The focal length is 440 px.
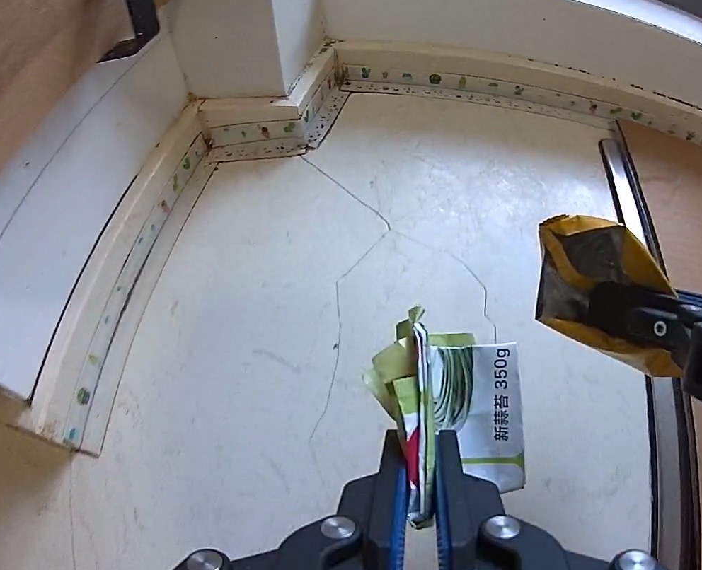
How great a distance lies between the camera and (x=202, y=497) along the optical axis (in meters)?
0.194

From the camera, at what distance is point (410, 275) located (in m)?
0.250

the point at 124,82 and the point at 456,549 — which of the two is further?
the point at 124,82

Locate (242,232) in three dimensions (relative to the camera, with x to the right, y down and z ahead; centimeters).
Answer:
(-7.2, -3.5, 28.2)

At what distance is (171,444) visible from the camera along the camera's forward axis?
0.689 ft

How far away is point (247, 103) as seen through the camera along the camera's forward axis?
0.329 metres

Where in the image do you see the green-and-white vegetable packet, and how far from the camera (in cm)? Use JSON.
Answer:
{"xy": [491, 404], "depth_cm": 13.0}

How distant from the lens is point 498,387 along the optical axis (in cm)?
13.2

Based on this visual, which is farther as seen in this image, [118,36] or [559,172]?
[559,172]

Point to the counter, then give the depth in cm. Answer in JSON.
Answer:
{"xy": [221, 304], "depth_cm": 25.3}

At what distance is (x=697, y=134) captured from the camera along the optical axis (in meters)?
0.309

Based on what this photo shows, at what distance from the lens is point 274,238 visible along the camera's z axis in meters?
0.276

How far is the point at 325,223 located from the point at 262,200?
0.171ft

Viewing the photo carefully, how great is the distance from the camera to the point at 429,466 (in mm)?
104

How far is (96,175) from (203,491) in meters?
0.206

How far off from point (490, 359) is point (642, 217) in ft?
0.706

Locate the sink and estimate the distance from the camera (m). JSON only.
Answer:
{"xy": [629, 199], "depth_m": 0.269}

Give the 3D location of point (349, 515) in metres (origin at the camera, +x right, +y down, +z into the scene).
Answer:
(-0.002, 0.049, 0.084)

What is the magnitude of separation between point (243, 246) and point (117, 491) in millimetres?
168

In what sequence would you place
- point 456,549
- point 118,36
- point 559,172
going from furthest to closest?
point 559,172 > point 118,36 > point 456,549
